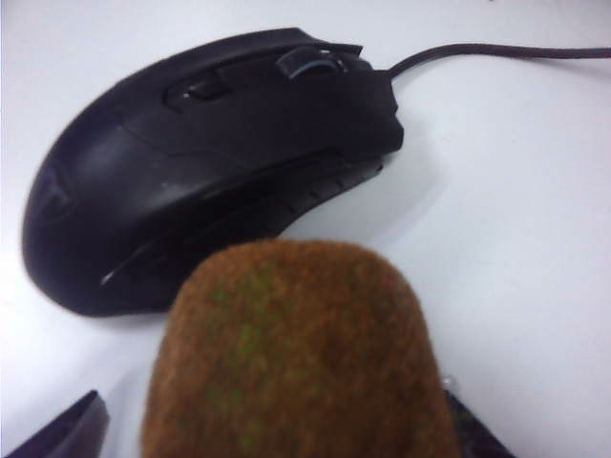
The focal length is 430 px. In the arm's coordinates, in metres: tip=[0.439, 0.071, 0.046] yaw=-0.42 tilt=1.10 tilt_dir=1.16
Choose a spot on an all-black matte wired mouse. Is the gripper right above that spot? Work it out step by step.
All-black matte wired mouse: pixel (205, 162)
Going straight down, the gripper lands at: (276, 409)
Offset right in the image ~ -0.019 m
Offset up in the image ~ 0.052 m
Image right, in the arm's axes = (cos(yaw), sin(yaw)) = (cos(-0.42), sin(-0.42)) = (0.913, -0.408)
Image up, in the arm's axes = (-sin(yaw), cos(yaw)) = (0.408, 0.913)
Move = offset right * image right + offset up * image up = -0.019 * (0.913, -0.408) + 0.052 * (0.408, 0.913) = (0.004, 0.055) m
Target = tip + move = (0.439, 0.071) + (0.004, 0.055) = (0.443, 0.126) m
Distance to move = sqrt(0.004**2 + 0.055**2) = 0.055 m
Lined up (within 0.02 m)? 0.055 >= 0.02, so no
